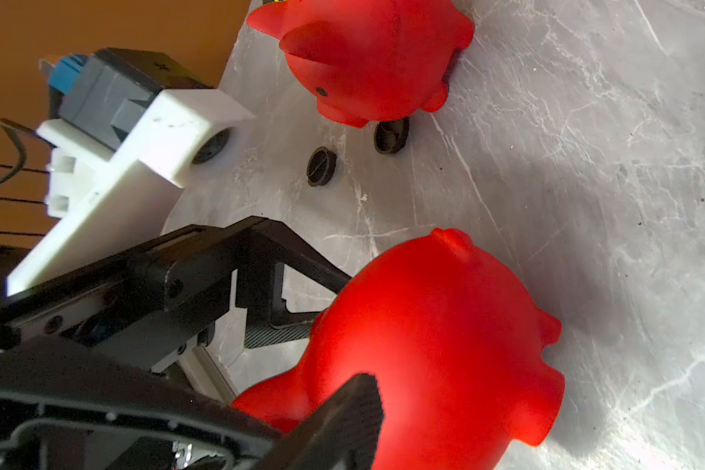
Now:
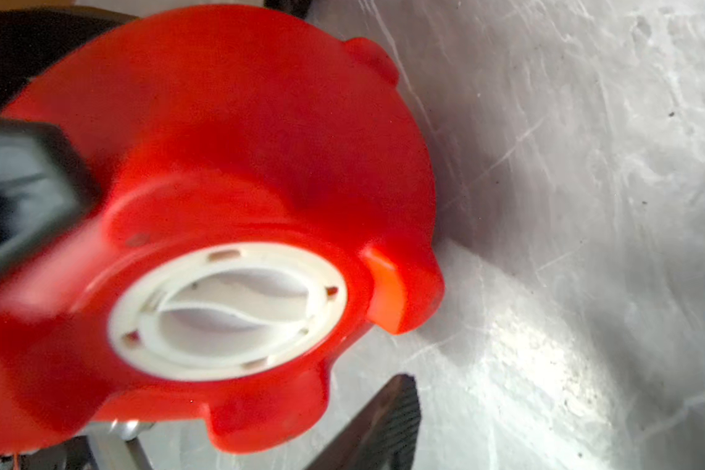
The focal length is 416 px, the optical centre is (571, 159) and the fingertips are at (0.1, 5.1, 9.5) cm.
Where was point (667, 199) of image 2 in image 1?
[638, 273]
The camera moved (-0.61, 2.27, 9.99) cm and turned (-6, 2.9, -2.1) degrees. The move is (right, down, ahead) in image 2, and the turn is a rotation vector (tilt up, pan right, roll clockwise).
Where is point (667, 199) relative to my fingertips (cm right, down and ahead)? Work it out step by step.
Same point in image 1: (638, 273)
Lens distortion: small
With the camera's turn undone = (638, 273) rotated by (6, -2.9, 2.1) degrees = (612, 229)
Disparity in x = 612 − 667 = -55 px
Pixels from centre = 612 − 571 = 41 px
Depth = (focal length × move right − pixels from centre × move ahead) / disparity = (416 × (-0.61) − 41 × 9.99) / (-55) = (-253.76 − 409.59) / (-55) = -663.35 / (-55) = 12.1 cm
Right of the camera = (x − centre x) × depth / focal length = (667 − 571) × 12.1 / 416 = 2.8 cm
Down from the camera = (y − centre y) × depth / focal length = (199 − 159) × 12.1 / 416 = 1.2 cm
From the fingertips = (right, down, depth) − fingertips = (2.8, 1.2, 12.1) − (0.1, 5.1, 9.5) = (2.7, -3.9, 2.6) cm
Between the fingers? no
